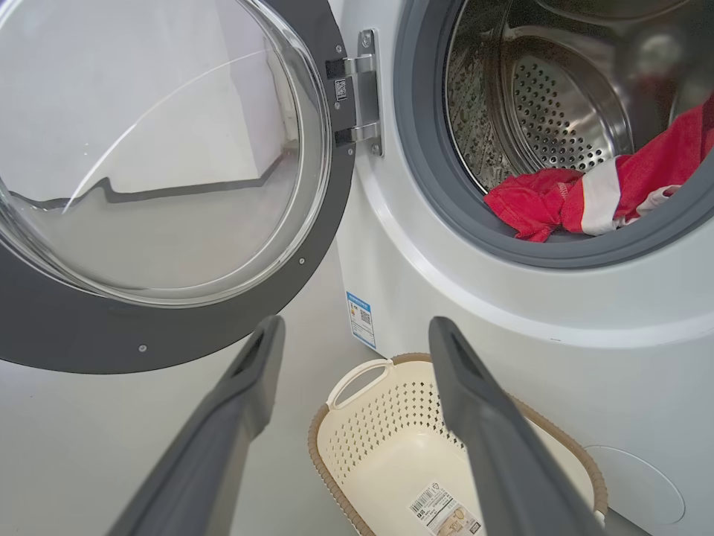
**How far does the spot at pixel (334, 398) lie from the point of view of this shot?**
Approximately 18.7 inches

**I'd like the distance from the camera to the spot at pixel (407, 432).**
Approximately 23.0 inches

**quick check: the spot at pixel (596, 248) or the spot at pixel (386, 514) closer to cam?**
The spot at pixel (596, 248)

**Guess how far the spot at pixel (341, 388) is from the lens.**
Approximately 18.9 inches

